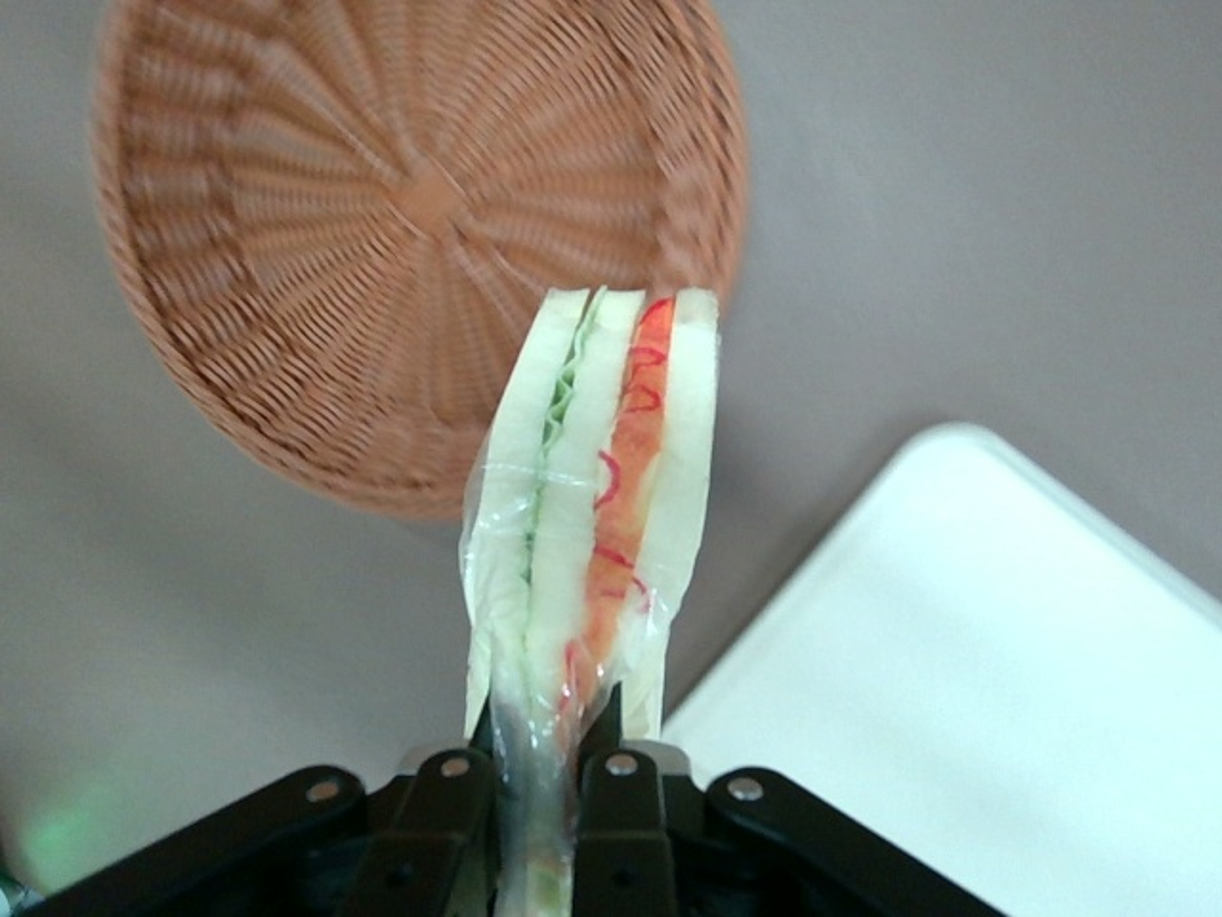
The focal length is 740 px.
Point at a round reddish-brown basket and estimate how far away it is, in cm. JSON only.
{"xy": [350, 190], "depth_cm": 36.1}
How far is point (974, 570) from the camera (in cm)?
39.0
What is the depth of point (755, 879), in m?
0.104
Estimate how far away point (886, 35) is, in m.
0.333
